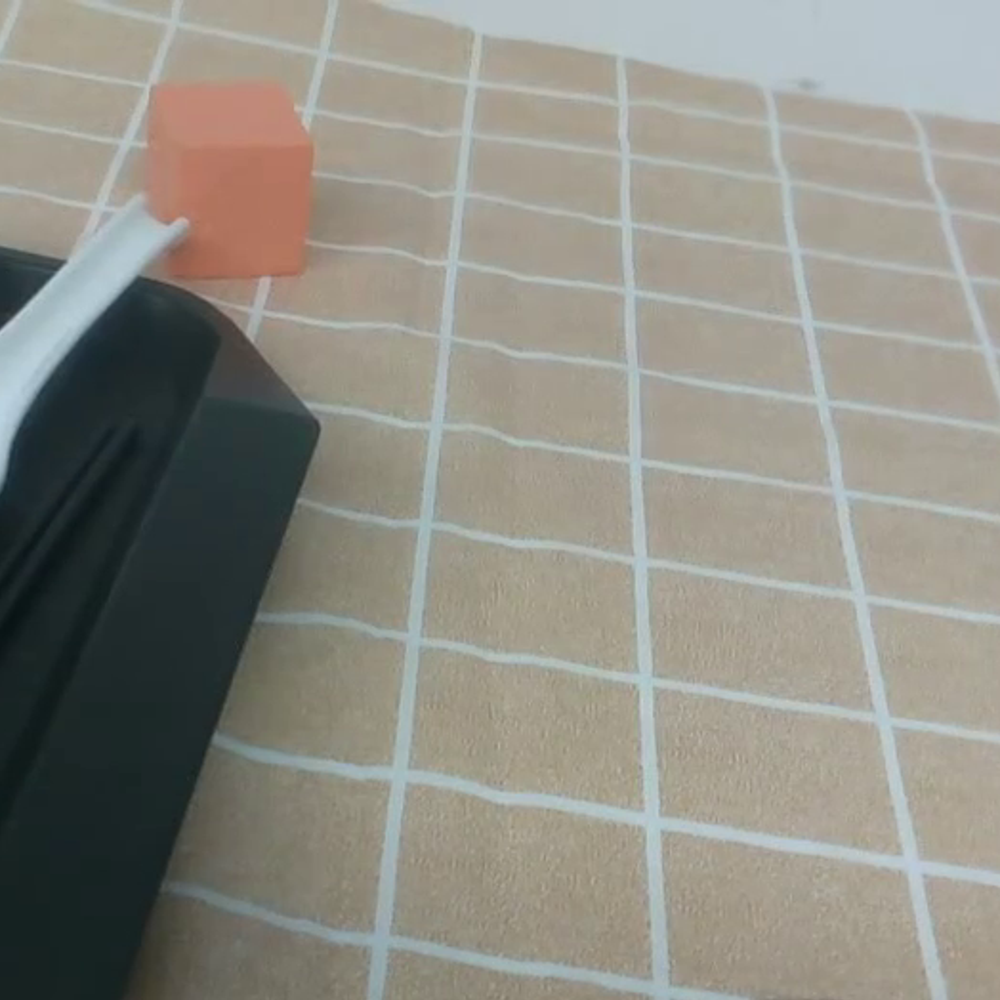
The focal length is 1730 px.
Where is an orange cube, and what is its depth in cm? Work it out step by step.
Location: (226, 130)
Edges: (229, 84), (229, 277)
Size in the image = 277 − 84 = 193 px
Actual size ≈ 4.7 cm
Depth = focal length × actual size ÷ size in the image = 1730 × 4.7 ÷ 193 = 42.1 cm
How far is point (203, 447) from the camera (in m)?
0.334
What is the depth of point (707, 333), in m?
0.443
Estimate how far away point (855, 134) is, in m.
0.535
